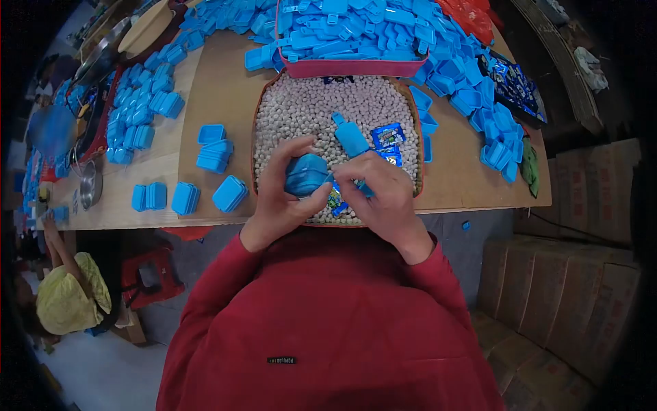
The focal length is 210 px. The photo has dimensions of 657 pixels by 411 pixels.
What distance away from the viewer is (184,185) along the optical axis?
12.99 inches

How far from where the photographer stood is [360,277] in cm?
25.8

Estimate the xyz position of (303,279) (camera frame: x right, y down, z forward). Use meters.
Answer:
(-0.030, 0.080, 0.248)

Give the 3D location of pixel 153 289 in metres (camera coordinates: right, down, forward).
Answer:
(-1.444, 0.627, 1.210)

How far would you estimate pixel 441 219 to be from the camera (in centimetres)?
114.5

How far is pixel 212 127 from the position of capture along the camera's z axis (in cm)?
35.3

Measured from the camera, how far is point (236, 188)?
0.327 m

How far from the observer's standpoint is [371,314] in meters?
0.204

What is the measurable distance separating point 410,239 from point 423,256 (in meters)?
0.039

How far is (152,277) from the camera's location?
1203mm

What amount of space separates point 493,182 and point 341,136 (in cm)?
38.4

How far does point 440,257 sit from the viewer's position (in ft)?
0.899

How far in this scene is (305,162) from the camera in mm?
237

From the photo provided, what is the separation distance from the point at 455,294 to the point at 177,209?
51.0cm

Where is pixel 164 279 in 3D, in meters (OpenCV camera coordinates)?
(-1.207, 0.490, 1.147)

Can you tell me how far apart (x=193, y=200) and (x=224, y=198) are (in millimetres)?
82
